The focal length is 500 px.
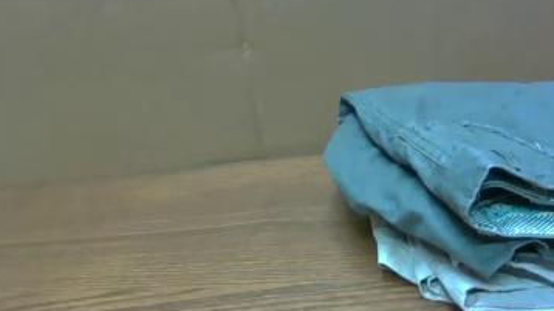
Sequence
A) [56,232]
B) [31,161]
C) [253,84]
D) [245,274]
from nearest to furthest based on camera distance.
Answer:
[245,274] → [56,232] → [253,84] → [31,161]

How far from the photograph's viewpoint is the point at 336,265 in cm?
42.4

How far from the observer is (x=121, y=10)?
577 millimetres

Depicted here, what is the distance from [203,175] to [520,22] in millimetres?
391

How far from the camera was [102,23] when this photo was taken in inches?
23.03

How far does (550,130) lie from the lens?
435 millimetres

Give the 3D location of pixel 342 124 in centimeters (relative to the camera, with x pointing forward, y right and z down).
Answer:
(50.2, 6.2, -3.0)

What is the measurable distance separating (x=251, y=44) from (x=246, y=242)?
242 millimetres

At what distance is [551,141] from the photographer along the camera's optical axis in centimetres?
41.7

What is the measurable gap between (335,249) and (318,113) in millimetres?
223

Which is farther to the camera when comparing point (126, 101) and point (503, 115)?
point (126, 101)

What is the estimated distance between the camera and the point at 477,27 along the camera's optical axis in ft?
1.883

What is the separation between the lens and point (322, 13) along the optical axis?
1.885 ft

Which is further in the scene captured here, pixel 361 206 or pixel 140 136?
pixel 140 136

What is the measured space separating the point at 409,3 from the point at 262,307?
0.365m

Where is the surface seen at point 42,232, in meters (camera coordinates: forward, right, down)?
(0.553, -0.274, 0.090)

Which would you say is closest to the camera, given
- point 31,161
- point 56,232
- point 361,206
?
point 361,206

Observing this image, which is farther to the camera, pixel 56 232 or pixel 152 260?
pixel 56 232

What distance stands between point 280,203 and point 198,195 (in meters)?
0.106

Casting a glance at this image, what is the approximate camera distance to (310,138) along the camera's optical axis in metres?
0.639

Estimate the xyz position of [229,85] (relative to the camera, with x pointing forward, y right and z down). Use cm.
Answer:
(61.5, -6.0, -8.5)

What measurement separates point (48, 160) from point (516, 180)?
0.589m

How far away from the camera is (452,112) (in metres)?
0.427
